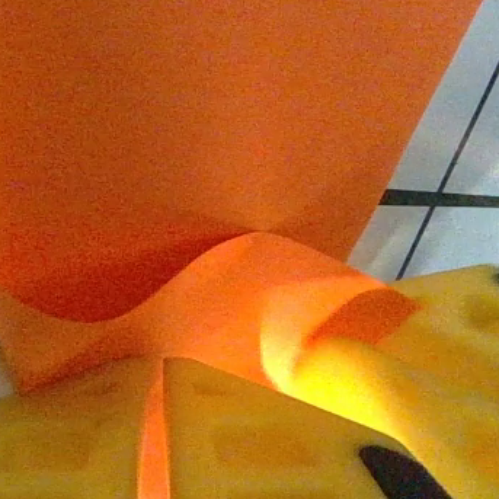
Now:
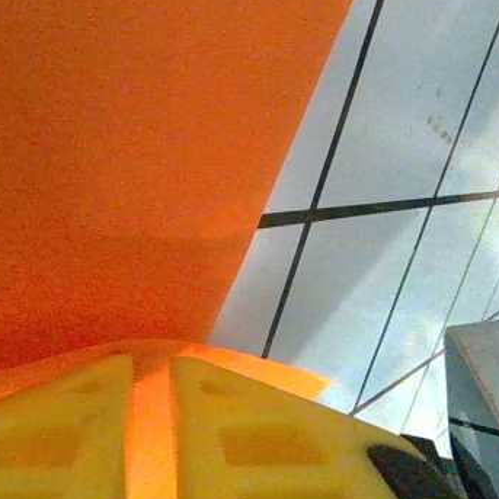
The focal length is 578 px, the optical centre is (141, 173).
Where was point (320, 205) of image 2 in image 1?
[445, 189]
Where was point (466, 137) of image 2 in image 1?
out of view
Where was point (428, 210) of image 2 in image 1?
out of view
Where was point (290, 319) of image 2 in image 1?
hidden
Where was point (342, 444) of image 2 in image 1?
on the gripper
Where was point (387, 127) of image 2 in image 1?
out of view
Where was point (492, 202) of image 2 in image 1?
out of view
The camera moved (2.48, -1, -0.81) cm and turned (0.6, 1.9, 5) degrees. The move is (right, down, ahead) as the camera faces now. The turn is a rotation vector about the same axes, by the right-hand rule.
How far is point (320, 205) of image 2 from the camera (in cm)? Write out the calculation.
In image 1: (445, 189)
Lens distortion: small
Corrected for the turn = (445, 189) rotated by (-0.6, -1.9, -5) degrees = (421, 169)
Shift in x = 421 - 320 = 101 px
Pixels from centre = 421 - 141 = 280 px
Depth = (focal length * move right - pixels from centre * move ahead) / shift = (578 * 2.48 - 280 * (-0.81)) / 101 = (1433.44 - (-226.8)) / 101 = 1660.24 / 101 = 16.4 cm
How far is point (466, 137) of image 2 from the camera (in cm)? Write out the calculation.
In image 1: out of view, so can't triangulate
Depth by eye: about 23.2 cm
